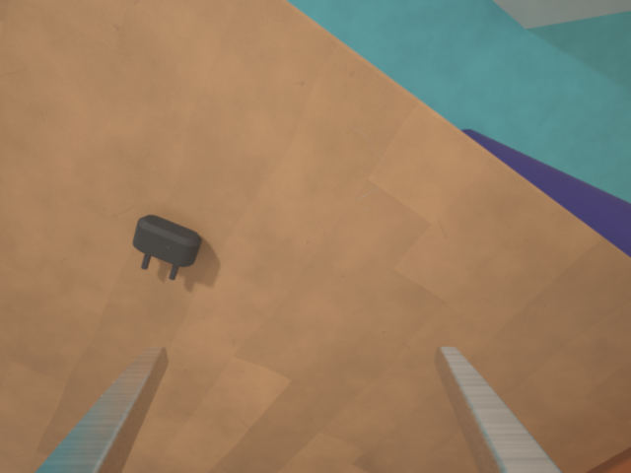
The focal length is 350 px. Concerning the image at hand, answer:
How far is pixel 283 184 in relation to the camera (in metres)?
0.215

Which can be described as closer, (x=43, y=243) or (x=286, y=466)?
(x=43, y=243)

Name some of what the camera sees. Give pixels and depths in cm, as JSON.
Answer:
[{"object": "charger", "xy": [166, 242], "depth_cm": 21.6}]

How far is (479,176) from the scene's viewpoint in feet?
0.685

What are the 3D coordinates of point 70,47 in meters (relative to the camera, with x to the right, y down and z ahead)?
(-0.130, -0.100, 0.186)

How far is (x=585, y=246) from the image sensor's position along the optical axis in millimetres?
226

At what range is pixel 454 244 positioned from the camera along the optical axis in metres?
0.229

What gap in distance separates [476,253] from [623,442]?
0.248 m

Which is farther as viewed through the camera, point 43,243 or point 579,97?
point 579,97

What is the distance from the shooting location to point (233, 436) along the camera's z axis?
32.4 centimetres

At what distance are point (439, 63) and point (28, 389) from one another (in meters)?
1.122

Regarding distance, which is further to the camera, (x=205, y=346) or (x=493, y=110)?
(x=493, y=110)

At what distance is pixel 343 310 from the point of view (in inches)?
10.08

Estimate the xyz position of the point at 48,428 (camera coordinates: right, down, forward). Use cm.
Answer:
(-24.9, 17.9, 32.9)

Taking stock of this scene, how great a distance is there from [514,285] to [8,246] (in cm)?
34.9

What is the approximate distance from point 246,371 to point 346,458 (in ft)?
0.458

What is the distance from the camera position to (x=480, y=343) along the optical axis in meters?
0.265

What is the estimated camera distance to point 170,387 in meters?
0.298
